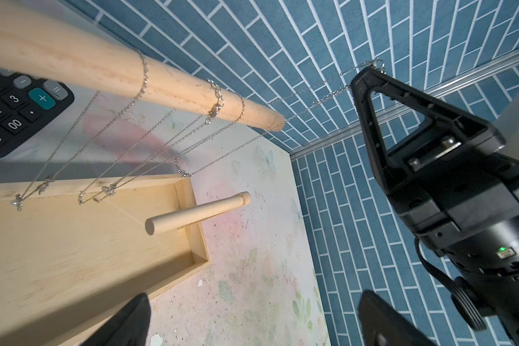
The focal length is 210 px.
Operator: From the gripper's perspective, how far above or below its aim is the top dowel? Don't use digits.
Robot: Up four inches.
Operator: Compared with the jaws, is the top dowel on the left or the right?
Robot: Left.
